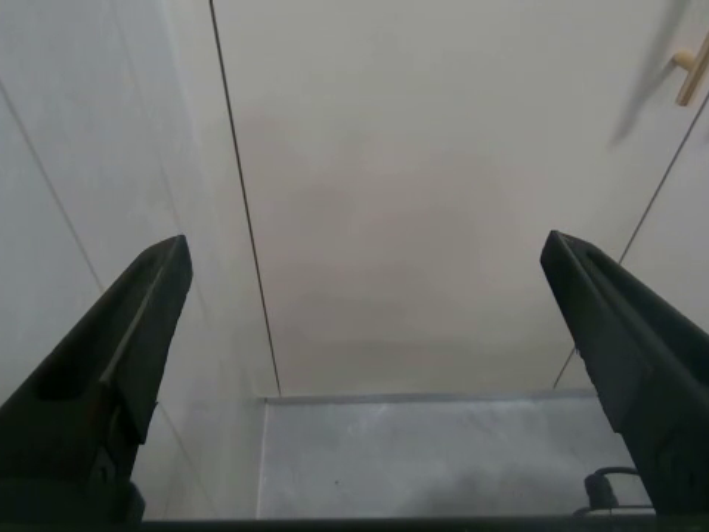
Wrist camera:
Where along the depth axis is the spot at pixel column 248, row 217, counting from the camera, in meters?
0.473 meters.

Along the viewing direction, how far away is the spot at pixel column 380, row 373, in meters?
0.660 meters.

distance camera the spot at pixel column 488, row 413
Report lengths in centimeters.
77.8 centimeters.

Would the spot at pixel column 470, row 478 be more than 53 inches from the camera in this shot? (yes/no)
No.

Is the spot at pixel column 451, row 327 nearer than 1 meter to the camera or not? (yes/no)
Yes.

